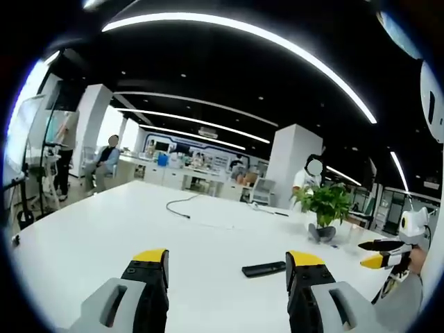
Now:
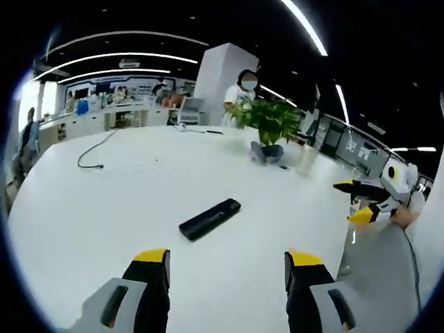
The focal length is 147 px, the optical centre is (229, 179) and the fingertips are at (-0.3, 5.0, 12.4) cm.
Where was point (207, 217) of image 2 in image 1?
[263, 267]
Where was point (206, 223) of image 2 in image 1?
[261, 271]
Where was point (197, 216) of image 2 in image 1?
[256, 265]
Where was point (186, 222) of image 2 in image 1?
[248, 266]
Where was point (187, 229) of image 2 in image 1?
[247, 271]
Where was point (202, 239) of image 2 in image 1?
[257, 279]
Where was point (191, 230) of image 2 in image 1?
[250, 272]
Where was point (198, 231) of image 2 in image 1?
[255, 274]
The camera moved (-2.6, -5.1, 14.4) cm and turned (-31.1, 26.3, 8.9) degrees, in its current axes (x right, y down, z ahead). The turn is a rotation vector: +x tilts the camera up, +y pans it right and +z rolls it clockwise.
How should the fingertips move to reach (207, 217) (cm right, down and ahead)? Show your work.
Same point in image 1: (263, 267)
Lens distortion: too large to triangulate
Depth ~ 28.4 cm
Right of the camera ~ -4.5 cm
Down from the camera ~ 7.5 cm
Offset = (right, down, depth) - fingertips = (-4.5, 7.5, 28.4) - (-0.3, 5.0, 12.4) = (-4.2, 2.5, 16.0) cm
Between the fingers? no
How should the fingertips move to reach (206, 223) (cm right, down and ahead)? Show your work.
Same point in image 1: (261, 271)
Lens distortion: too large to triangulate
Depth ~ 26.7 cm
Right of the camera ~ -4.4 cm
Down from the camera ~ 8.3 cm
Offset = (right, down, depth) - fingertips = (-4.4, 8.3, 26.7) - (-0.3, 5.0, 12.4) = (-4.1, 3.3, 14.3) cm
Between the fingers? no
